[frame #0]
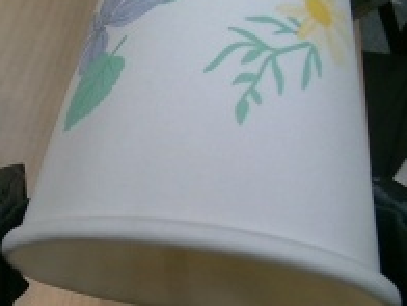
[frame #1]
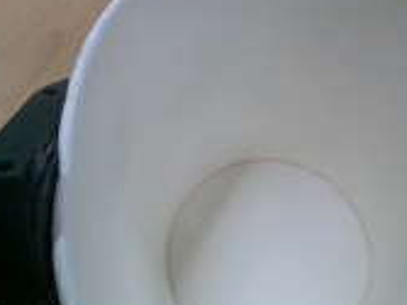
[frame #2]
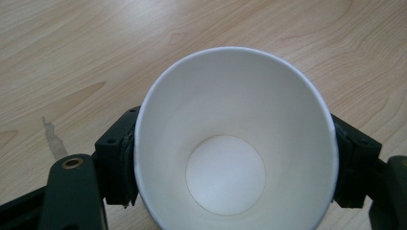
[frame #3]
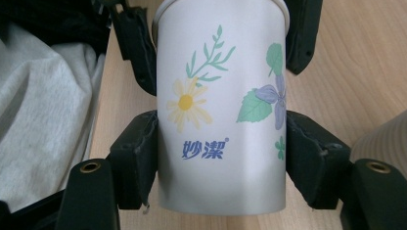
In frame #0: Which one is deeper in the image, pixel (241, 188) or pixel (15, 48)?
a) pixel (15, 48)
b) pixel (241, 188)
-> a
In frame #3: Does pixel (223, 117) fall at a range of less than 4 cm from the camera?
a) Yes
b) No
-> b
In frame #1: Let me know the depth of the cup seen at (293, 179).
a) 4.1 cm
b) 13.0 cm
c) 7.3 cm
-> b
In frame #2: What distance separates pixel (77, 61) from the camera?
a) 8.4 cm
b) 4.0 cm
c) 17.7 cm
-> c
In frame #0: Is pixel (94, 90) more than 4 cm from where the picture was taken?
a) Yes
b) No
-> a
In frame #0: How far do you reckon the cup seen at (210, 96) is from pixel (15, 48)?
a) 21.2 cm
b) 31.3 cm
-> a
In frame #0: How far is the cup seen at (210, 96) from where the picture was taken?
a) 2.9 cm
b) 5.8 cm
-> b
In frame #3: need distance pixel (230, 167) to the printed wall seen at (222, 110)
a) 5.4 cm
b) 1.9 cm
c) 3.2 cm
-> b
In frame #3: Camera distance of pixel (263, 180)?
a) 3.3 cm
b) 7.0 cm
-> b
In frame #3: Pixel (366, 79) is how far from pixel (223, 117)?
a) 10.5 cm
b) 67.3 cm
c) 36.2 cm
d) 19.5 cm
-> d
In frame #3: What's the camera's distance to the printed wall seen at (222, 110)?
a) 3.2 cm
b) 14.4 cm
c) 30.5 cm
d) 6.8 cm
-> d
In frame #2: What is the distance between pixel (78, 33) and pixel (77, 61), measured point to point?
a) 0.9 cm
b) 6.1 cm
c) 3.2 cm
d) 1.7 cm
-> c
